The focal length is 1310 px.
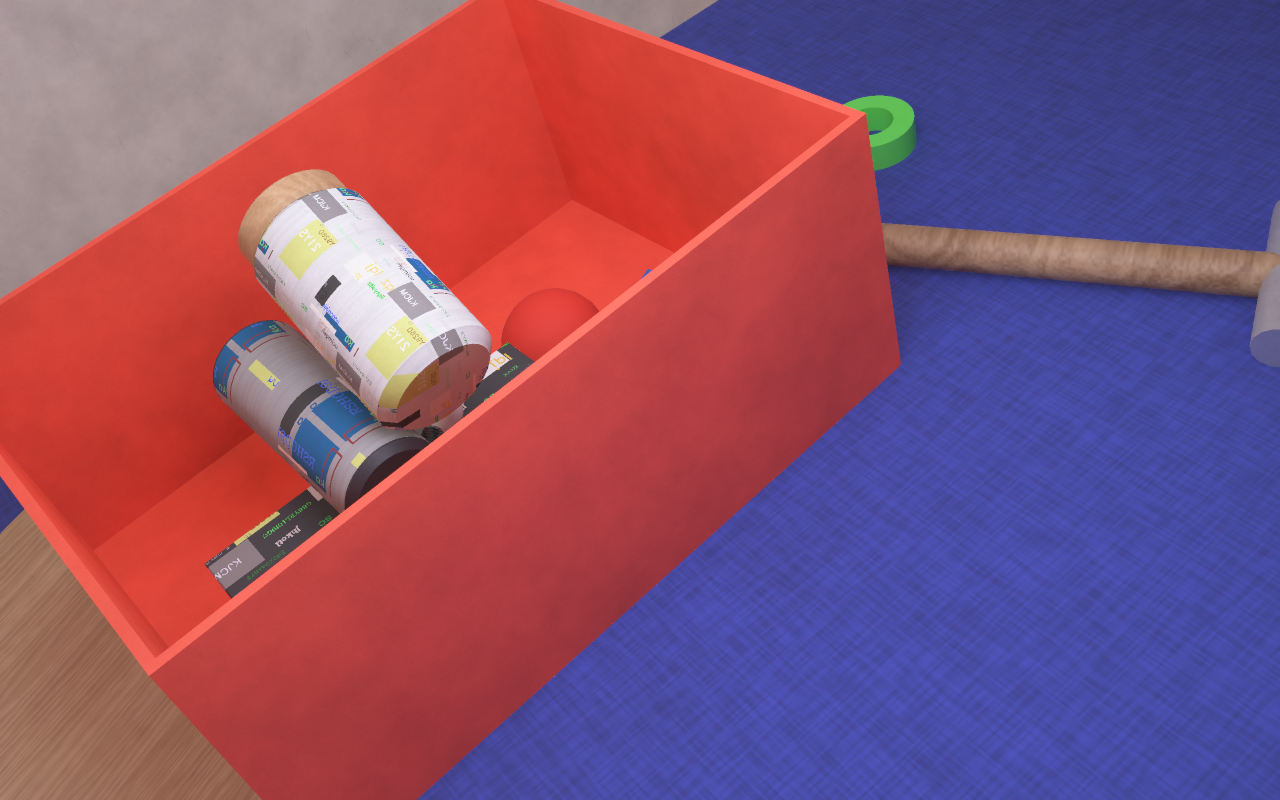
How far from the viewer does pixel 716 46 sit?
1027 mm

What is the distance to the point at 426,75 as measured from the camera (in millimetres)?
802

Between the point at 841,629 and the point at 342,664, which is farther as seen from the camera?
the point at 841,629

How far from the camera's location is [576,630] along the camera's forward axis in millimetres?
645

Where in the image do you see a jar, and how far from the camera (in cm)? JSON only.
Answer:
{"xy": [364, 300], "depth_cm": 58.8}

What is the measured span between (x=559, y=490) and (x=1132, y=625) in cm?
26.7

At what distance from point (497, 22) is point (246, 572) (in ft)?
1.25

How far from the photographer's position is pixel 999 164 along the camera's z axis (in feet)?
2.77

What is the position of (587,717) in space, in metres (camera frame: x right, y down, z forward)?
(-0.025, 0.152, 0.628)

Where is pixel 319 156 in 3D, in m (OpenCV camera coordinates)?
(-0.190, -0.145, 0.776)

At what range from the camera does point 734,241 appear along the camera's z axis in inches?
23.58

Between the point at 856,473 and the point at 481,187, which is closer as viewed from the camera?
the point at 856,473

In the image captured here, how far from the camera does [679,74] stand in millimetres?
715

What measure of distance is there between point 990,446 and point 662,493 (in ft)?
0.58

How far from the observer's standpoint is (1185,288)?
28.20 inches

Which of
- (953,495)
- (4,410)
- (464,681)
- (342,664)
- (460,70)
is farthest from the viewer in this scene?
(460,70)

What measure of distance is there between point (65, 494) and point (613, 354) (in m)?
0.38

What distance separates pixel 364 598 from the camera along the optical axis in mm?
540
